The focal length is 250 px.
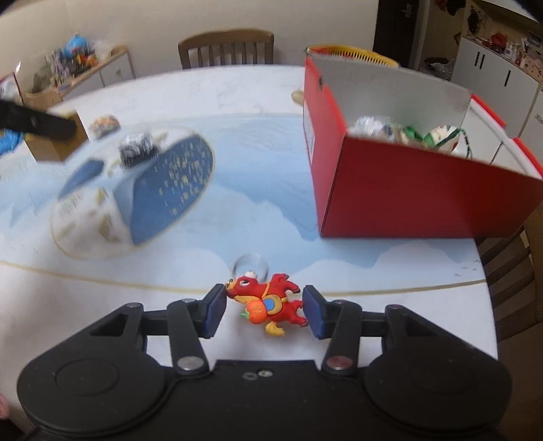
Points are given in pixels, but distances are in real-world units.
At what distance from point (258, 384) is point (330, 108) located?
18.5 cm

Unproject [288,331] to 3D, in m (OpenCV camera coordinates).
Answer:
(0.016, 0.075, 0.177)

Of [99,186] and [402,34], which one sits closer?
[99,186]

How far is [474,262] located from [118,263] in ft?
1.202

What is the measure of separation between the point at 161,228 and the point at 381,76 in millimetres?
336

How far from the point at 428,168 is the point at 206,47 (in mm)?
1227

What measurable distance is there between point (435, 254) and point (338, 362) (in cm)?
21.6

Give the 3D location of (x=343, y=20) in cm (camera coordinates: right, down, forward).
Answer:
(37.4, -102.3, 86.5)

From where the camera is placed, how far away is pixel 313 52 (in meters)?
0.394

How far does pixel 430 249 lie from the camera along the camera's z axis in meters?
0.215

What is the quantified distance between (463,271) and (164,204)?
1.059 feet

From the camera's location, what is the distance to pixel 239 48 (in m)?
0.971

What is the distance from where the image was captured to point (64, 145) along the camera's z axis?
13.0 centimetres

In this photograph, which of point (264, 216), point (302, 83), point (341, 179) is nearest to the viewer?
point (341, 179)

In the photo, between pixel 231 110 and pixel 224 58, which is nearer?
pixel 231 110

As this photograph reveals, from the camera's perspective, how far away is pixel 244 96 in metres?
0.415

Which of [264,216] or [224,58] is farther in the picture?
[224,58]

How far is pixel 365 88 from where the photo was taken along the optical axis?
28.8 centimetres

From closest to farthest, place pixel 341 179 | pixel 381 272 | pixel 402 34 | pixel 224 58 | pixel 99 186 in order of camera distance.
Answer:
pixel 341 179 < pixel 381 272 < pixel 99 186 < pixel 224 58 < pixel 402 34

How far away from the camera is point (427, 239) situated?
0.729 ft

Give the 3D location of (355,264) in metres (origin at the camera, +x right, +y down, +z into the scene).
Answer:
(0.077, 0.029, 0.209)

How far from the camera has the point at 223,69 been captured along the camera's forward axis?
532 millimetres

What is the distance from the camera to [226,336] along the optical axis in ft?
0.578
